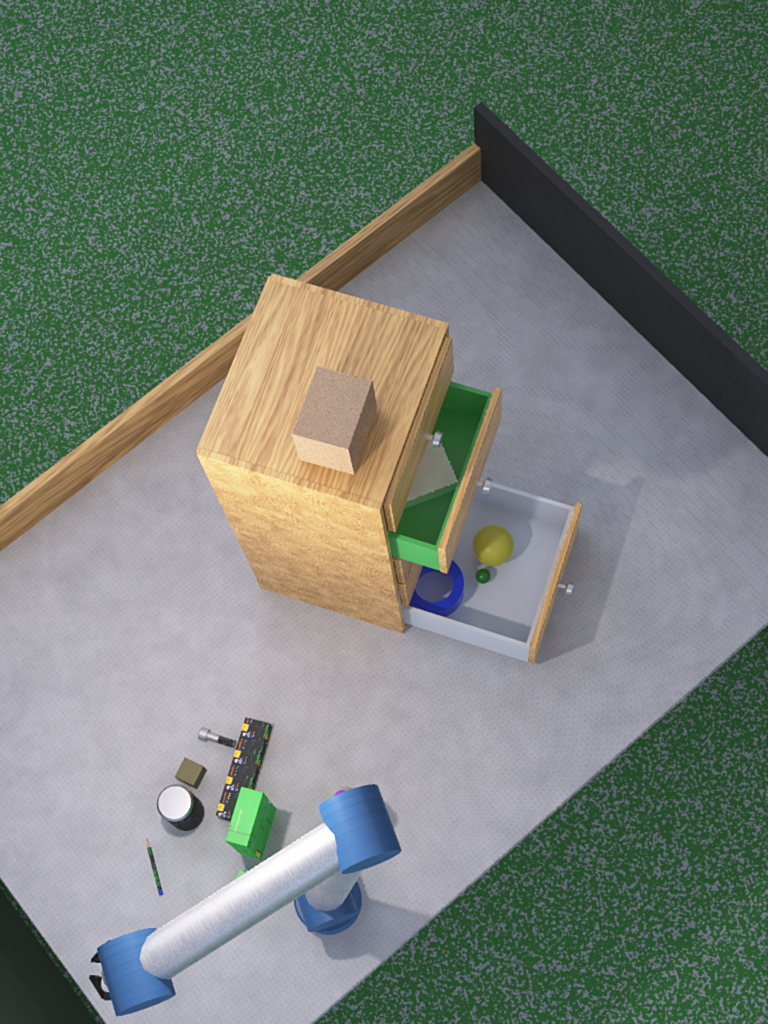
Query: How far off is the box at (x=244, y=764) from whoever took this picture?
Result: 2.8 m
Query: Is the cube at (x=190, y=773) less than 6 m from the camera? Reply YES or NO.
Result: YES
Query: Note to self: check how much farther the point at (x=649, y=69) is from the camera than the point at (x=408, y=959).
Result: 0.8 m
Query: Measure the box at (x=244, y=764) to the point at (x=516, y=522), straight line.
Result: 0.7 m
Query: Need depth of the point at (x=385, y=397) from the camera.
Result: 2.3 m
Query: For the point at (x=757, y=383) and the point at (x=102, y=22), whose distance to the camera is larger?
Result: the point at (x=102, y=22)
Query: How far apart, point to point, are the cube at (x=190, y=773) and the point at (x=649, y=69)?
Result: 2.4 m
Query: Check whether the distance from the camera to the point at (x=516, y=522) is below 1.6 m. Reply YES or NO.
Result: NO
